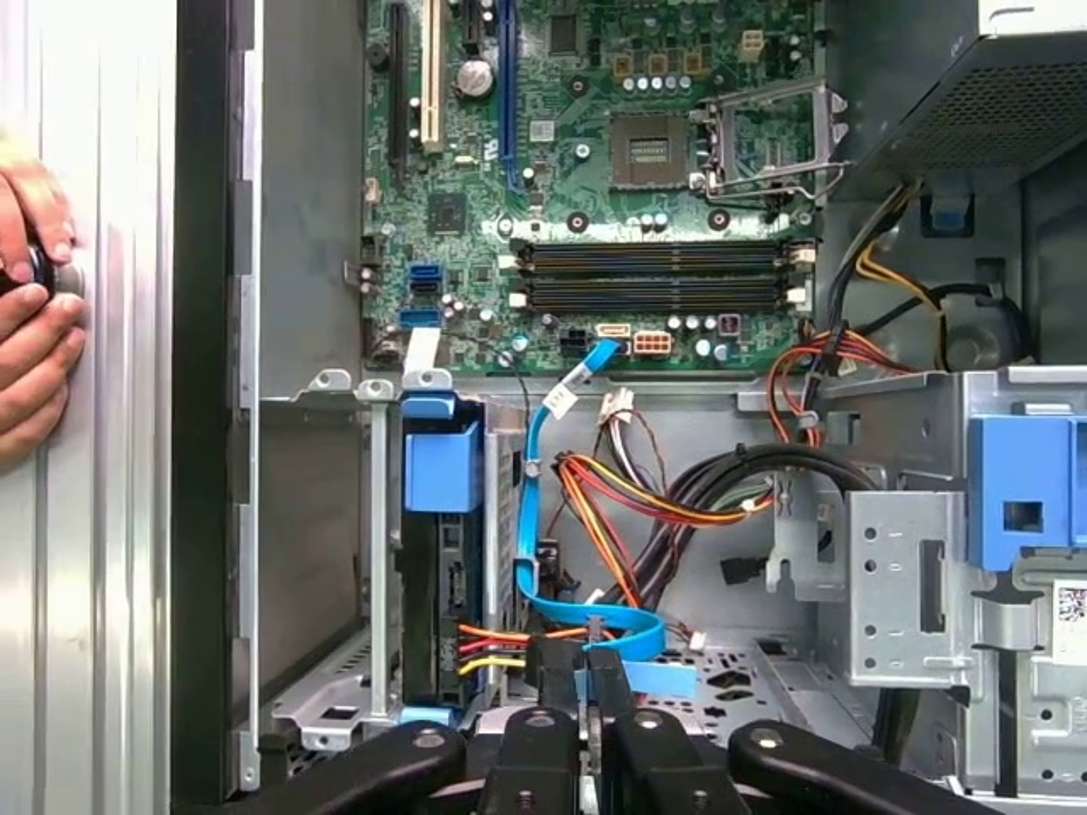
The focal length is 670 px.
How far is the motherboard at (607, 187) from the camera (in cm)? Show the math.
Actual size: about 23.8 cm
Opposite edges: (366, 187), (817, 187)
Size in pixels = 817 - 366 = 451 px
Depth = focal length * actual size / size in pixels = 670 * 23.8 / 451 = 35.4 cm
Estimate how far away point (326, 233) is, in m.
0.34
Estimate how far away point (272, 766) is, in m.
0.22
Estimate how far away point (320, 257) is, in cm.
32.8
